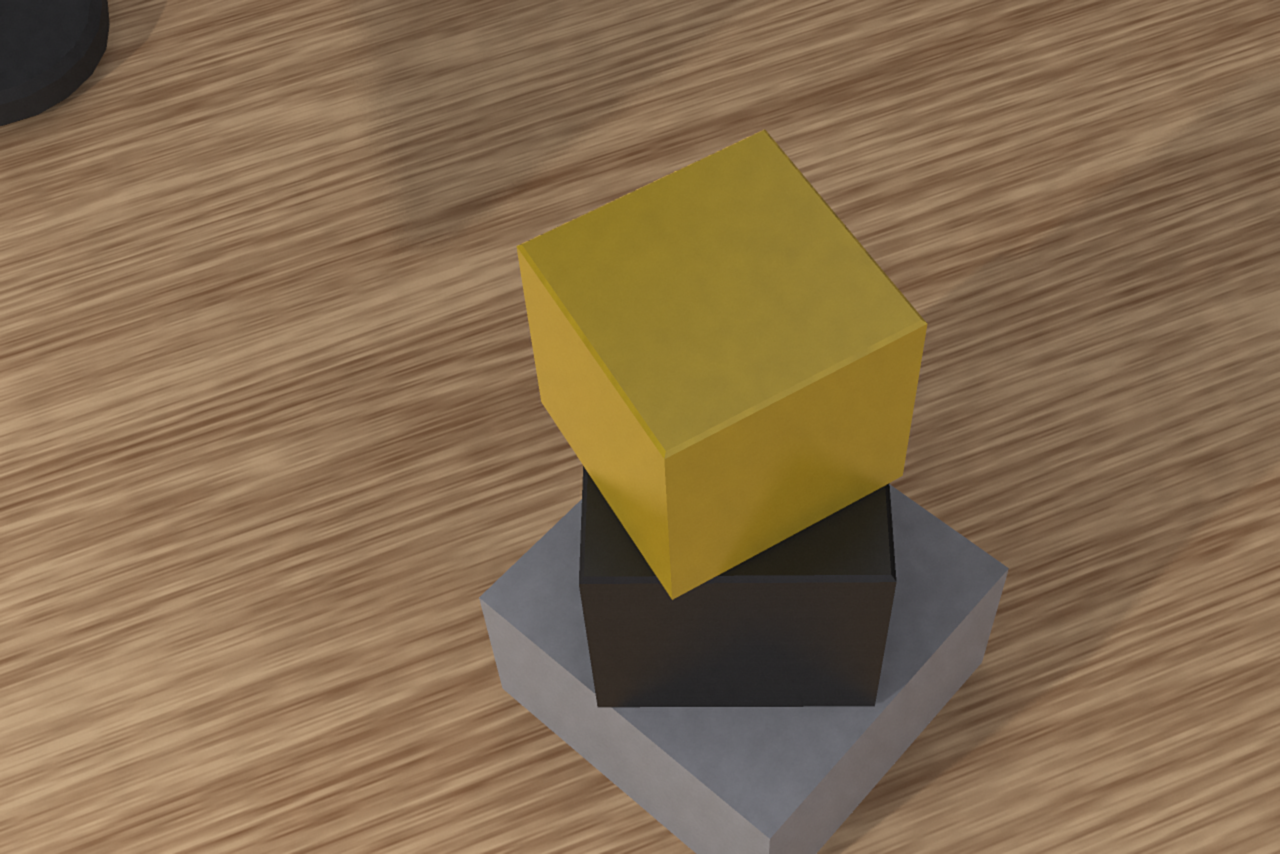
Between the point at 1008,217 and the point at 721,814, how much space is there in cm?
15.6

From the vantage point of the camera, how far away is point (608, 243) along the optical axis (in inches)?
8.81

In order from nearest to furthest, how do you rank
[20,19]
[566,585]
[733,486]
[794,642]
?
[733,486] → [794,642] → [566,585] → [20,19]

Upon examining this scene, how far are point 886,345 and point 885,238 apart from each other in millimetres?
159

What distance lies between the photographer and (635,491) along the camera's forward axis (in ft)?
0.747

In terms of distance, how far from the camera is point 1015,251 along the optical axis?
366 mm

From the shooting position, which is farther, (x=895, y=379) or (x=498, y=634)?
(x=498, y=634)

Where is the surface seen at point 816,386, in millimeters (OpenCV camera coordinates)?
(21, -5, 213)

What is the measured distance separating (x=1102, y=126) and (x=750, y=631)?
182 mm

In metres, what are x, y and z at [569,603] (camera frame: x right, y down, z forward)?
(-0.011, 0.029, 0.286)

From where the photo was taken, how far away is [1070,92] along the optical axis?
38.9 centimetres

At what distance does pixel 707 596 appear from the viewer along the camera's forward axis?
0.798 ft

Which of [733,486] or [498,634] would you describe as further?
[498,634]

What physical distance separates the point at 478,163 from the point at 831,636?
0.170 m

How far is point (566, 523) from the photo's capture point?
0.966ft

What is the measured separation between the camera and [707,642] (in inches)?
10.05

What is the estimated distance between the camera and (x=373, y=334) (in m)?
0.361

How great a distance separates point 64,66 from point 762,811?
9.36 inches

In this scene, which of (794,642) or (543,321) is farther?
(794,642)

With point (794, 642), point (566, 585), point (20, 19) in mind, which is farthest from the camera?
point (20, 19)

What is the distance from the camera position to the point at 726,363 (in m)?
0.213

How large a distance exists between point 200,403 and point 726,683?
0.140 metres

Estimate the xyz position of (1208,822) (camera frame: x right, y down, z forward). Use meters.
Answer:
(0.096, 0.067, 0.299)
